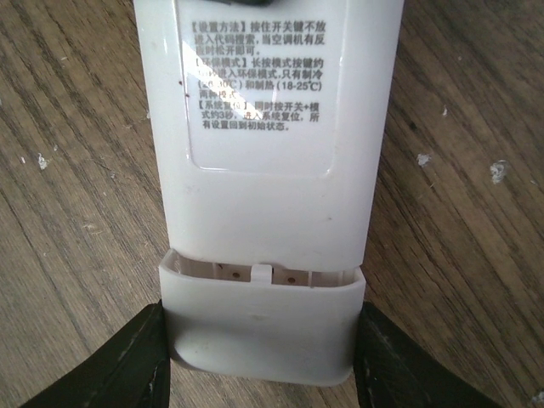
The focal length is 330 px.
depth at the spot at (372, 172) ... 7 cm.
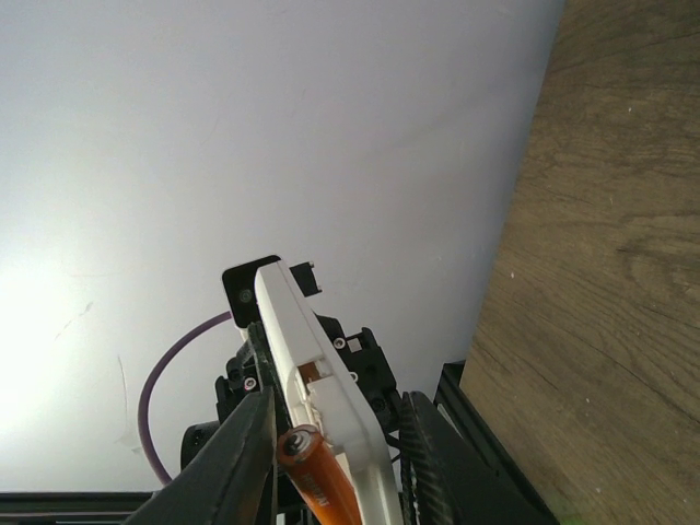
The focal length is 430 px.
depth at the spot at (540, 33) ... 59 cm.
